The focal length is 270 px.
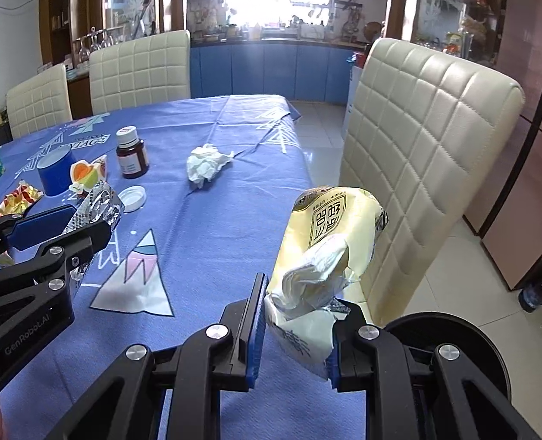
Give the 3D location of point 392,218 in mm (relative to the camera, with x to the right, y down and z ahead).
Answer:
(204, -2, 417)

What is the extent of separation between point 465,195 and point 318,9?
3.53 m

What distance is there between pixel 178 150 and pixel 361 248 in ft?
1.26

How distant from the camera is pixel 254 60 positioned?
2681mm

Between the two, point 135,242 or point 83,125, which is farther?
point 83,125

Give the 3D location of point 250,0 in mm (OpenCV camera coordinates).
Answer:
(-321, -2739, 2477)

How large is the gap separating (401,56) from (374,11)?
3.43m

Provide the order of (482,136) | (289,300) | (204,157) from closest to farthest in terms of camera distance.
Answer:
(289,300), (482,136), (204,157)

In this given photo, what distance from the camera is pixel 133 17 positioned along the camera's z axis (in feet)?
4.09

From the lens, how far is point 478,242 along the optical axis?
1.26m

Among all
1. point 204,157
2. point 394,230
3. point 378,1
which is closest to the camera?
point 204,157

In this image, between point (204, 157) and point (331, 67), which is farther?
point (331, 67)

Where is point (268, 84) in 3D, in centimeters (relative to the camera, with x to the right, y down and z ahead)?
(-4.9, -161.4, 288.0)

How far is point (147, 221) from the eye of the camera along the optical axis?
282 millimetres

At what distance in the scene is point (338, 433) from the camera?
130mm

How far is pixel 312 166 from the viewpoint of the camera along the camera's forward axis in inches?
74.67

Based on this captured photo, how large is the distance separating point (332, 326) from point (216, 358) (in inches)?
1.64

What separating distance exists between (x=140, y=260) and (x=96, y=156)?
31.1cm

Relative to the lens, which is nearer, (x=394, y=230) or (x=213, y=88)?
(x=394, y=230)

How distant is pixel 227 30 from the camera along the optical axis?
8.941ft

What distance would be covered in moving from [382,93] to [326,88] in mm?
2850

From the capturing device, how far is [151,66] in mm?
697

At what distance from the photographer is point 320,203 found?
132 mm
